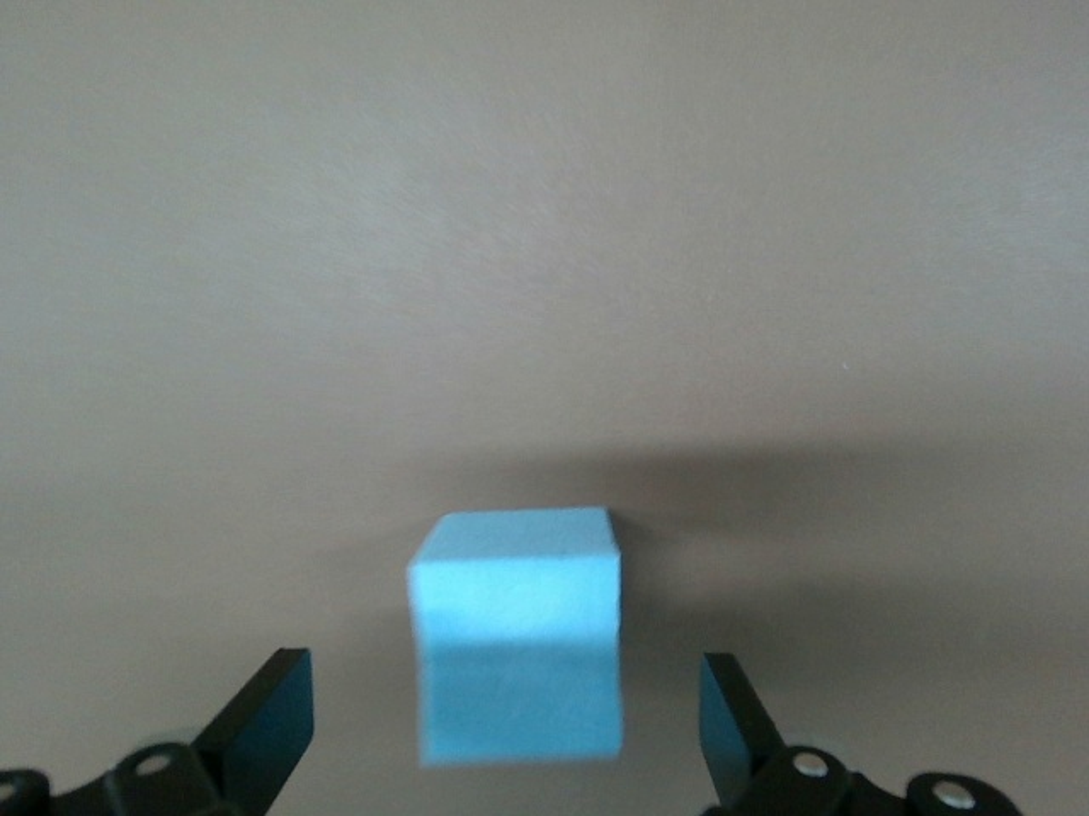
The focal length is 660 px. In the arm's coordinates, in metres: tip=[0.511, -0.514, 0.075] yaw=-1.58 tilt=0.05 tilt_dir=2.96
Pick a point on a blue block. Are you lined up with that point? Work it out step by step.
Blue block: at (513, 587)
Where the gripper would land: (511, 641)
Offset right in the picture ≈ 0.000 m
Offset up in the picture ≈ 0.015 m
Picture right, in the arm's axes = (cos(yaw), sin(yaw)) = (cos(-1.58), sin(-1.58)) = (-0.009, -1.000)
Picture up, in the arm's axes = (-sin(yaw), cos(yaw)) = (1.000, -0.009)
Move = offset right · picture right + offset up · picture up = 0.000 · (-0.009, -1.000) + 0.015 · (1.000, -0.009) = (0.015, 0.000) m
Goal = tip + move = (0.511, -0.514) + (0.015, 0.000) = (0.526, -0.514) m
Distance to move = √(0.015² + 0.000²) = 0.015 m
Lined up (within 0.02 m)? 0.015 < 0.02, so yes
